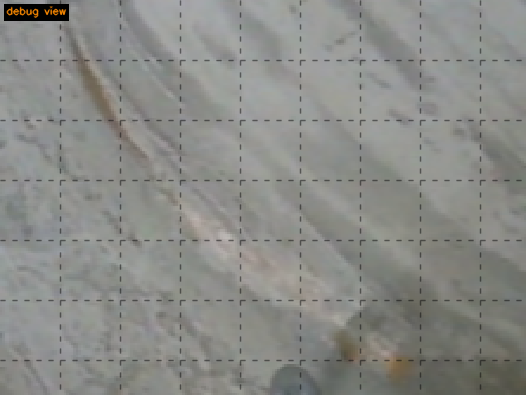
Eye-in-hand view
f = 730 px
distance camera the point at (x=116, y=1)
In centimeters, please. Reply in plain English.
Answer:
That's 11.7 cm.
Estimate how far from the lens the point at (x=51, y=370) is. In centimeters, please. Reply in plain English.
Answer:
Estimated at 13.5 cm.
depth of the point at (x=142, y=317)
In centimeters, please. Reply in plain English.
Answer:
12.3 cm.
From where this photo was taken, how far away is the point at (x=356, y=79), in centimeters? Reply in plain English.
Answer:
The point at (x=356, y=79) sits about 9.9 cm away.
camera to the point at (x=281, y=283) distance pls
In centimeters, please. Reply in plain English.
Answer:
I'd say 10.9 cm.
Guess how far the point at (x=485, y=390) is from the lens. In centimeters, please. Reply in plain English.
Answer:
Around 9.6 cm.
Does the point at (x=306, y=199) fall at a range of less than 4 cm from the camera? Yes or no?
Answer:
no
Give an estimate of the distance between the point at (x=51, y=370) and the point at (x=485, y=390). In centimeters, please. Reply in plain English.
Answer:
7.9 cm or so.
